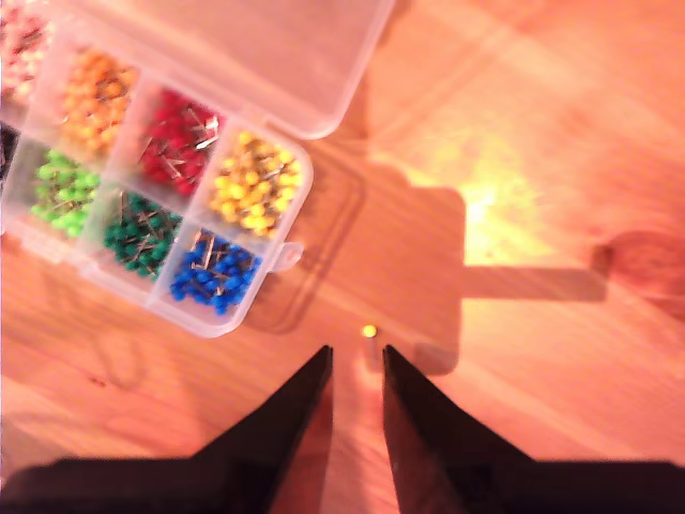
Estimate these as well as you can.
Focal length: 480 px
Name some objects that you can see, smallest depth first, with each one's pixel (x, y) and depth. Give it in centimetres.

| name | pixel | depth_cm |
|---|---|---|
| clear plastic compartment box | [273, 70] | 14.3 |
| light green push pin | [56, 156] | 14.7 |
| light green push pin | [47, 171] | 14.8 |
| light green push pin | [64, 176] | 14.9 |
| light green push pin | [60, 222] | 14.9 |
| light green push pin | [73, 230] | 14.9 |
| light green push pin | [65, 194] | 14.9 |
| light green push pin | [79, 195] | 14.9 |
| light green push pin | [70, 217] | 15.0 |
| yellow push pin | [369, 331] | 16.4 |

